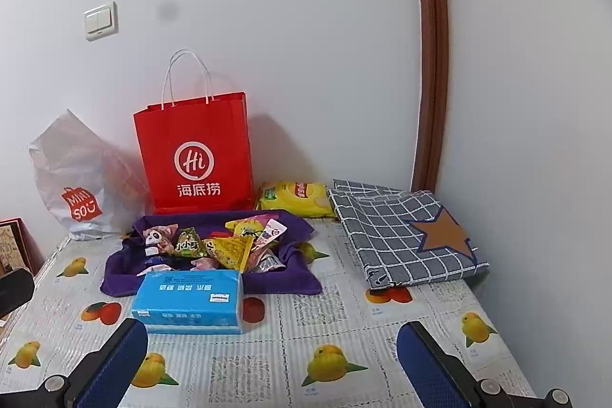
* **distance camera to the white Miniso bag near (81, 185) (millimetres):** 529
* **gripper opening for the blue tissue pack (millimetres):** 95
* **Euclidean distance the blue tissue pack near (191, 302) to the white Miniso bag near (81, 185) (millimetres):** 389
